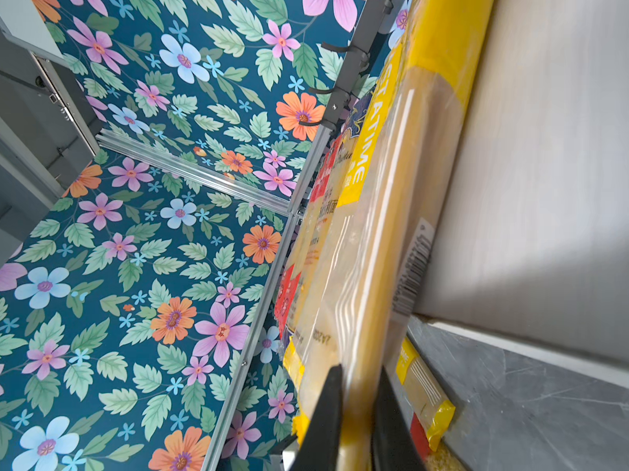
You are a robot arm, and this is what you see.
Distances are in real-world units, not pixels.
<question>How long would a straight line from the spot at x=249, y=103 to the spot at x=144, y=25 be?</question>
<answer>Approximately 19.8 centimeters.</answer>
<question>For the spot at x=249, y=103 and the spot at x=331, y=349, whose distance to the camera is larger?</question>
<answer>The spot at x=249, y=103.</answer>
<question>Along the viewing direction, how far away is the spot at x=373, y=431?</question>
<answer>Approximately 6.7 centimeters.</answer>
